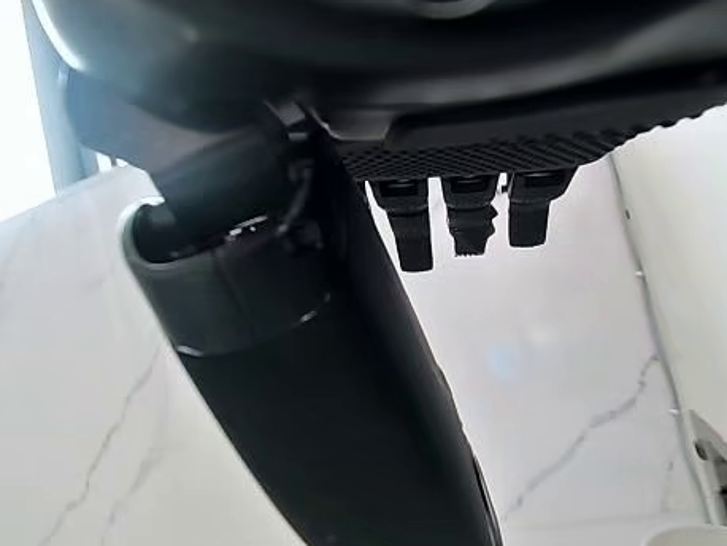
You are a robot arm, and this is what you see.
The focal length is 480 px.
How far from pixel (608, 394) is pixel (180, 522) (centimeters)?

78 cm.

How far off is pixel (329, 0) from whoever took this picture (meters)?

0.05 m.

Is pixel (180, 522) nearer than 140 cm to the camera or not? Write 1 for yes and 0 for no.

1

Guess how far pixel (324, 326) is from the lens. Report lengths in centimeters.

6 cm.

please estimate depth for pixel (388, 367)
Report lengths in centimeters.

6 cm.

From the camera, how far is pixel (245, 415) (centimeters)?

6 cm.

